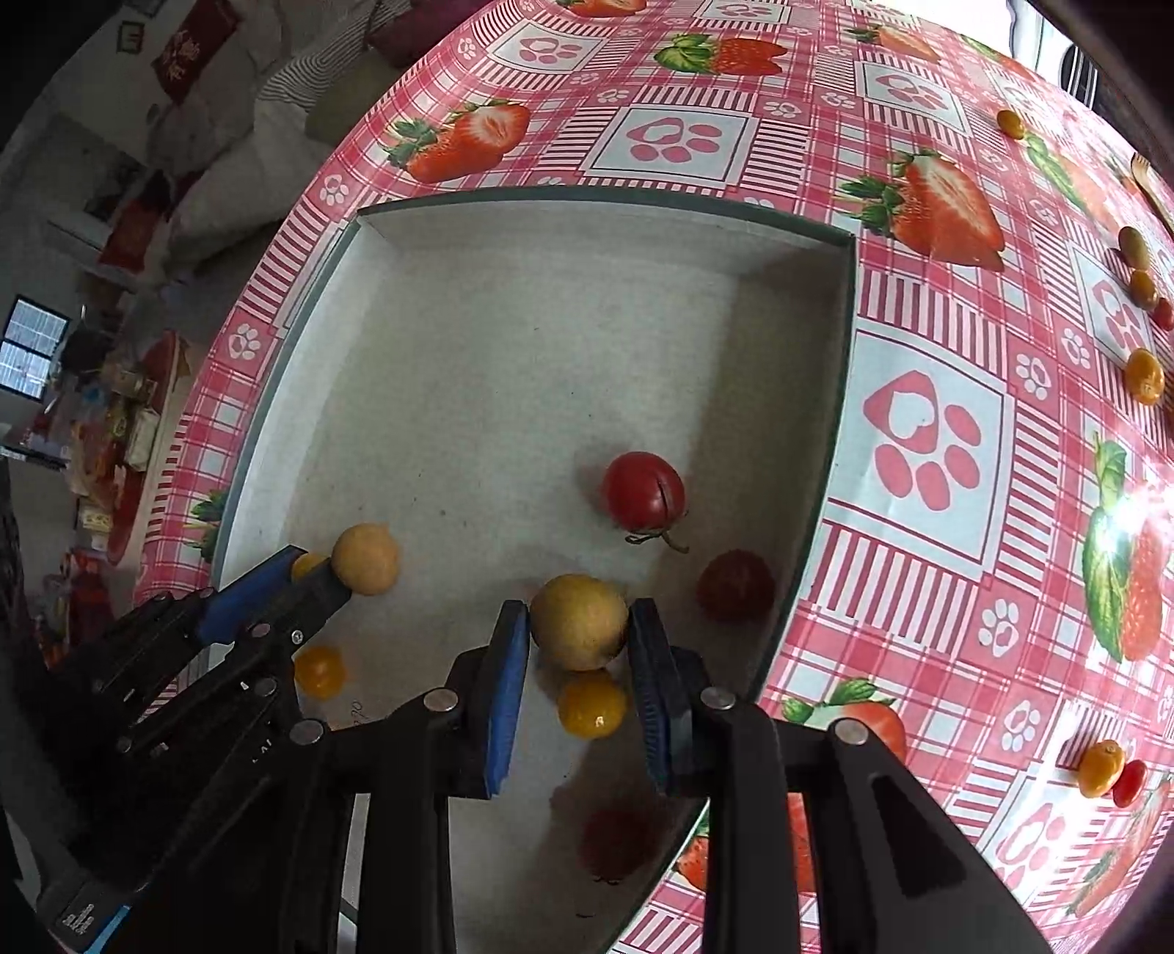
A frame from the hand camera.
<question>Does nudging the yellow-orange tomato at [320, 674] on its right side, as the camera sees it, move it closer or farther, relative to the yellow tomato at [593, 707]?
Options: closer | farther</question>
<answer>farther</answer>
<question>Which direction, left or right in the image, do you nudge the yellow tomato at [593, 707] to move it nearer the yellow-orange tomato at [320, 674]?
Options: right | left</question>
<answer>left</answer>
